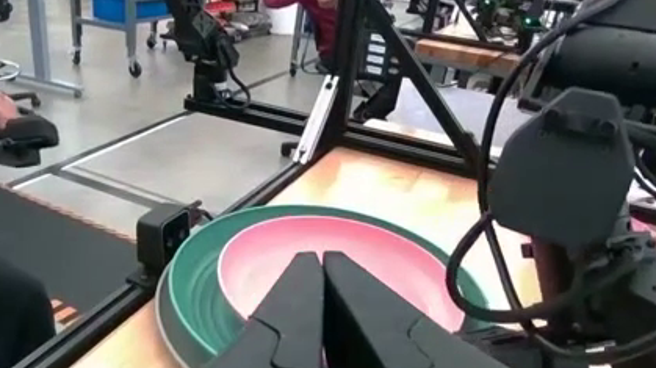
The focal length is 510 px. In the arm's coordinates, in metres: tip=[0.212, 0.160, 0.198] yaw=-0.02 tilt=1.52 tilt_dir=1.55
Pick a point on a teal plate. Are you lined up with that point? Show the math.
Teal plate: pixel (201, 323)
Spot straight below the gripper: below the picture
Offset right in the picture ≈ -0.041 m
Offset up in the picture ≈ 0.212 m
Picture right, in the arm's axes = (cos(yaw), sin(yaw)) = (cos(-0.02), sin(-0.02)) = (1.000, -0.020)
Picture up, in the arm's axes = (-sin(yaw), cos(yaw)) = (0.020, 1.000)
Move = offset right × picture right + offset up × picture up = -0.041 × (1.000, -0.020) + 0.212 × (0.020, 1.000) = (-0.037, 0.213) m
Goal = tip + move = (0.212, 0.160) + (-0.037, 0.213) = (0.175, 0.373) m
Length of the move = √((-0.037)² + 0.213²) = 0.216 m
Lined up (within 0.02 m)? 0.216 ≥ 0.02, so no
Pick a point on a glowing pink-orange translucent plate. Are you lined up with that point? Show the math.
Glowing pink-orange translucent plate: pixel (257, 254)
Spot straight below the gripper: below the picture
Offset right in the picture ≈ -0.003 m
Offset up in the picture ≈ 0.296 m
Picture right, in the arm's axes = (cos(yaw), sin(yaw)) = (cos(-0.02), sin(-0.02)) = (1.000, -0.020)
Picture up, in the arm's axes = (-sin(yaw), cos(yaw)) = (0.020, 1.000)
Move = offset right × picture right + offset up × picture up = -0.003 × (1.000, -0.020) + 0.296 × (0.020, 1.000) = (0.003, 0.296) m
Goal = tip + move = (0.212, 0.160) + (0.003, 0.296) = (0.215, 0.456) m
Length of the move = √(0.003² + 0.296²) = 0.296 m
Lined up (within 0.02 m)? 0.296 ≥ 0.02, so no
